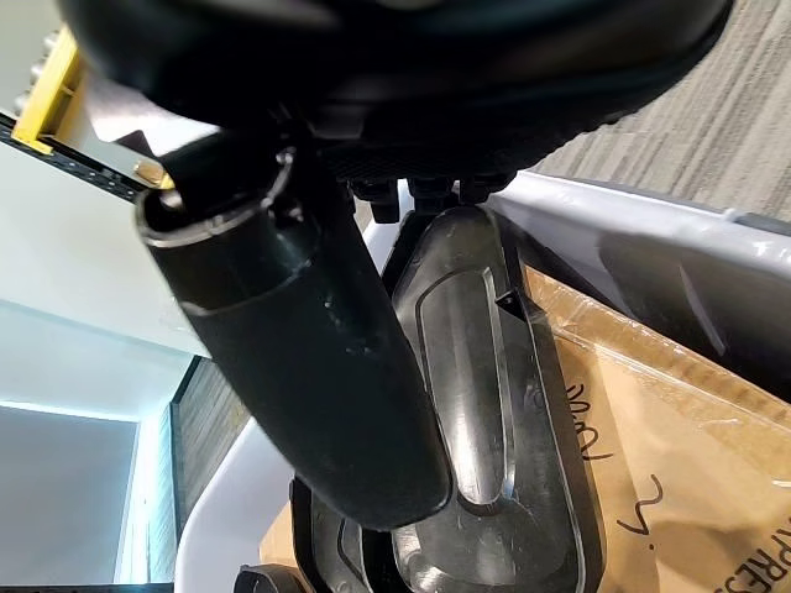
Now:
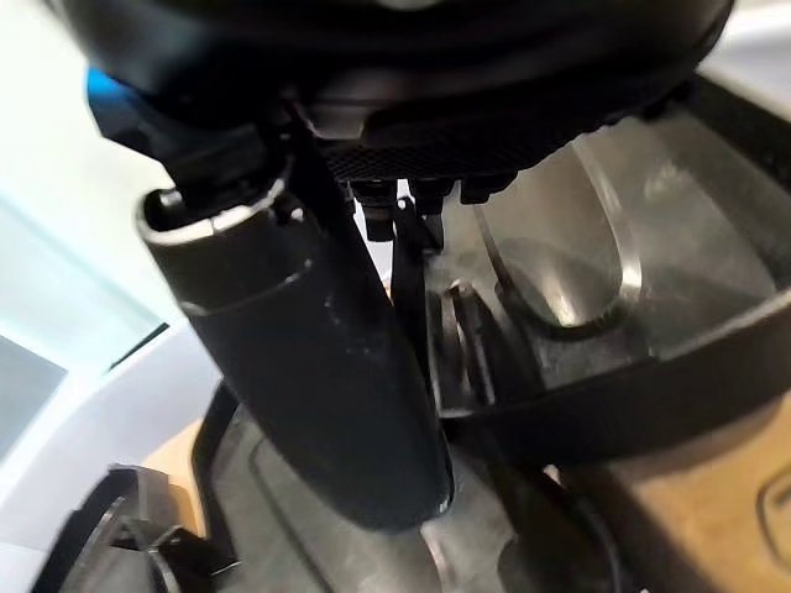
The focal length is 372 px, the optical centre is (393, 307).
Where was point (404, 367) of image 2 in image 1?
on the gripper
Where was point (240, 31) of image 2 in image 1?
on the gripper
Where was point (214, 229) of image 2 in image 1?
on the gripper
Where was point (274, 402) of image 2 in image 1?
on the gripper
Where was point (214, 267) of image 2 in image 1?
on the gripper
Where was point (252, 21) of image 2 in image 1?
on the gripper
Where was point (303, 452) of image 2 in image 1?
on the gripper
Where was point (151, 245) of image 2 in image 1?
on the gripper
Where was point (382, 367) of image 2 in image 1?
on the gripper
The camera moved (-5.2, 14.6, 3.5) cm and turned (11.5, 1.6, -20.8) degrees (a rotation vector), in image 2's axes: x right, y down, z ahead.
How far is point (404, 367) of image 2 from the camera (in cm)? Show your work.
Match in image 1: it moves with the camera, so can't triangulate
Depth ≈ 6.9 cm
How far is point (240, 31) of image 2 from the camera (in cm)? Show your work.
Match in image 1: it moves with the camera, so can't triangulate
Depth ≈ 4.1 cm
